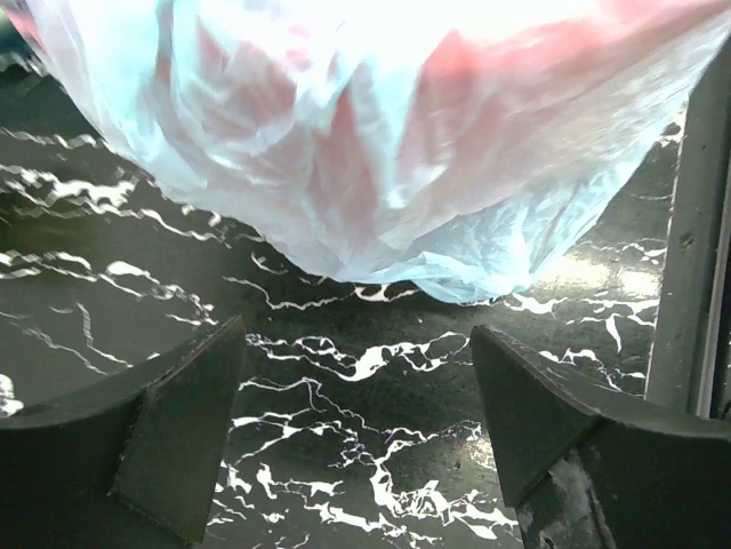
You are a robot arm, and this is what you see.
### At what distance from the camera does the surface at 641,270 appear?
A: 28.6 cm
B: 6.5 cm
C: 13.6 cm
A

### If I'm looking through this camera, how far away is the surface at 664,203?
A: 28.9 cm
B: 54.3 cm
A

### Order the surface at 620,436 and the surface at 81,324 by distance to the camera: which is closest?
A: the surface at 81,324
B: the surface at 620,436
B

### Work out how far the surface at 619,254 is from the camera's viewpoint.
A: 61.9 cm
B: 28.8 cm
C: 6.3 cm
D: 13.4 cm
B

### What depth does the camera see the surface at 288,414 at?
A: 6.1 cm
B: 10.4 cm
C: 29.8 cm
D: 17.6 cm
C

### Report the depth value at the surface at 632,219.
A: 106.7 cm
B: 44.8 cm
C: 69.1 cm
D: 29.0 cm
D

